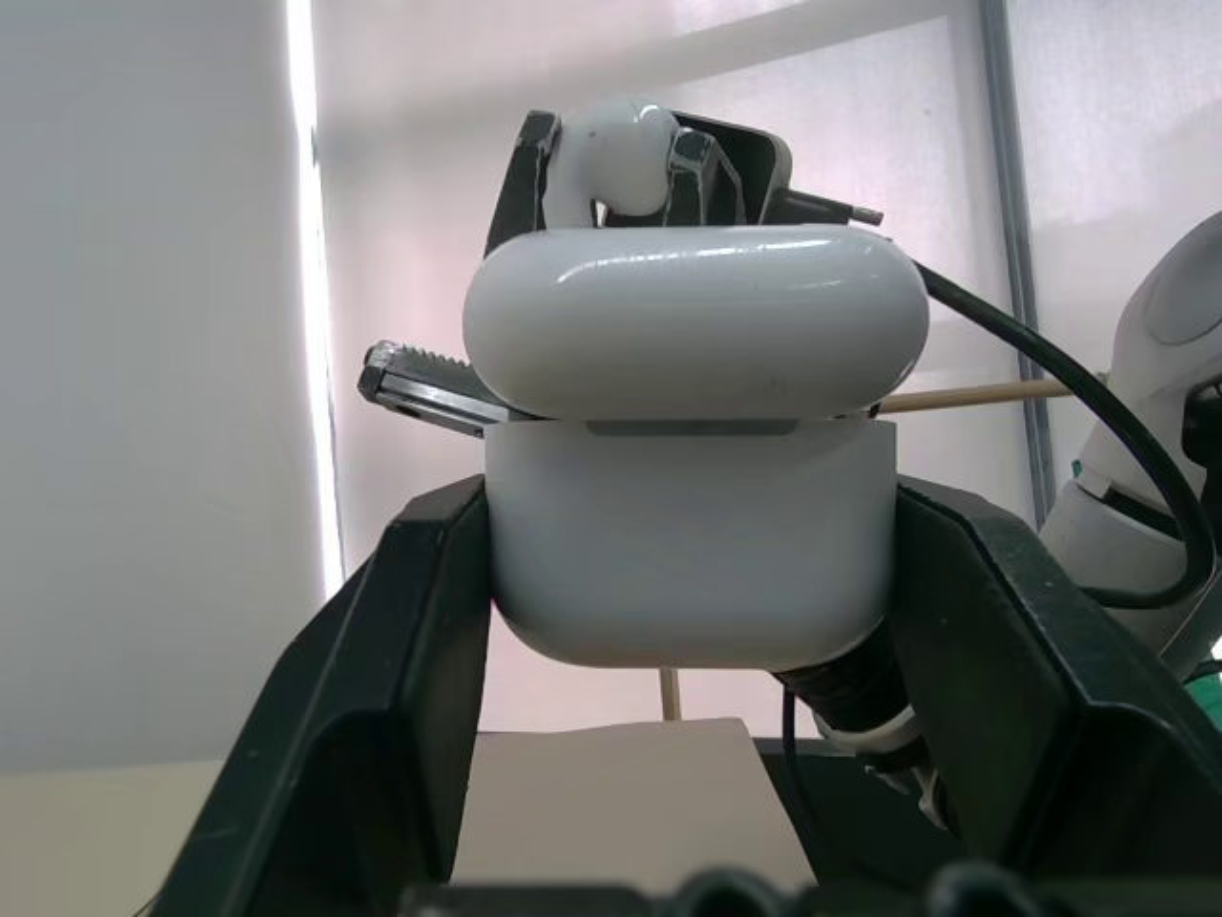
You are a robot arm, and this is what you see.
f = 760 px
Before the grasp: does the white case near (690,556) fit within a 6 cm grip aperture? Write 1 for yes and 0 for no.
1
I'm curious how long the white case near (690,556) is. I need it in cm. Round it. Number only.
5
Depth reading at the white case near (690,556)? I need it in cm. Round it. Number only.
9
